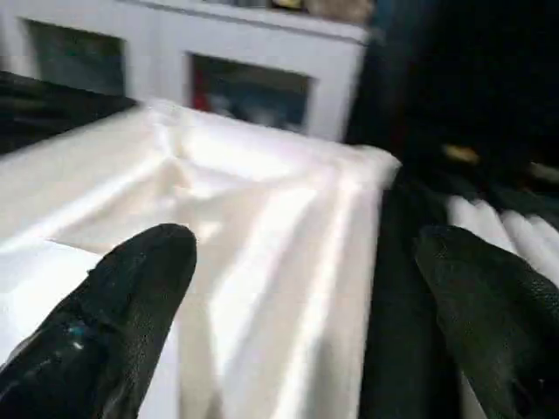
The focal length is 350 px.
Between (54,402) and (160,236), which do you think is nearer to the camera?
(54,402)

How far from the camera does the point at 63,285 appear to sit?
0.191 meters

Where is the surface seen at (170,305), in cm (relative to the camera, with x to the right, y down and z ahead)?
(-2.7, 2.3, 8.4)

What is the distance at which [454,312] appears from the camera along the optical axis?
3.18 inches

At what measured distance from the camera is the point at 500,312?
0.068 meters

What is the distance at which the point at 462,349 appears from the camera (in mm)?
78

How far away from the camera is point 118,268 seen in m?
0.074

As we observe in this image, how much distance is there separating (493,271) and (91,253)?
21.9 cm

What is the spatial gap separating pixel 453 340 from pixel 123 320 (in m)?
0.074

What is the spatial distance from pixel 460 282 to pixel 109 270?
0.255 feet

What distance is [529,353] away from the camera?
62 millimetres

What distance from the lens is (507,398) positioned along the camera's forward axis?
67 millimetres

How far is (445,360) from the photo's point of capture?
202mm

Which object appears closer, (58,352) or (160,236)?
(58,352)

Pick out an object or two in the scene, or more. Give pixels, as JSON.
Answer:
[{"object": "legs", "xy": [501, 227]}]

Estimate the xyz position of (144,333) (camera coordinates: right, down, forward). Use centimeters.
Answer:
(-2.8, 2.5, 7.2)

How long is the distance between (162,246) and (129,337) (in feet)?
0.078
